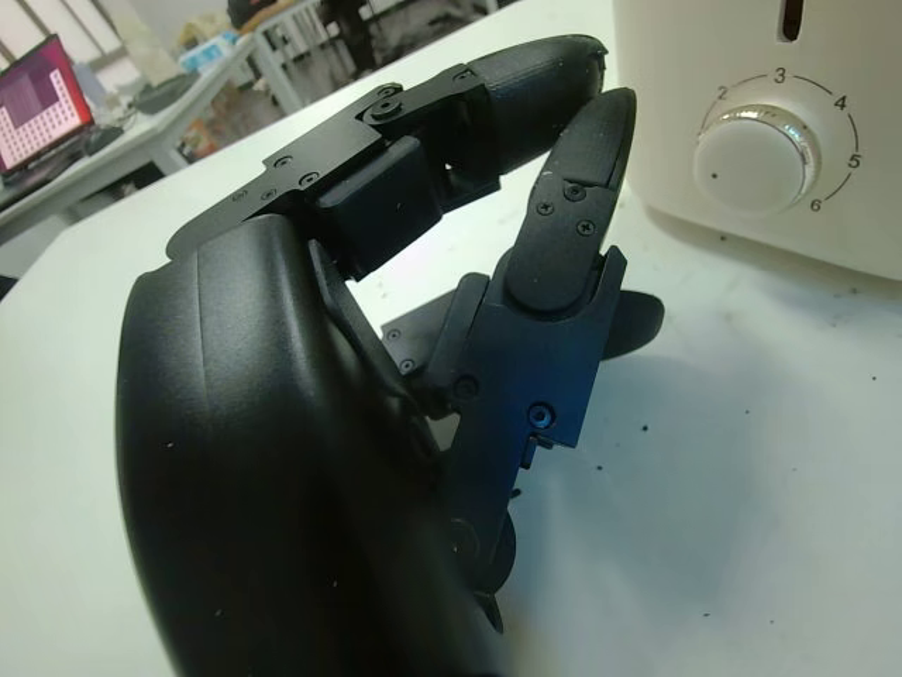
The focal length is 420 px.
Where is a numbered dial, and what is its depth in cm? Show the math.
Position in the image: (778, 148)
Edge pixels: (768, 73), (783, 211)
Apparent span = √((783 − 768)² + (211 − 73)²) = 139 px
Actual span ≈ 3.3 cm
Distance = focal length × actual span ÷ apparent span = 420 × 3.3 ÷ 139 = 10.0 cm
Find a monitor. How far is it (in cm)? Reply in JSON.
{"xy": [45, 109], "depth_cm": 86.7}
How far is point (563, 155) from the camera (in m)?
0.085
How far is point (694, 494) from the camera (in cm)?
10.1
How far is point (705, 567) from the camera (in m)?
0.091
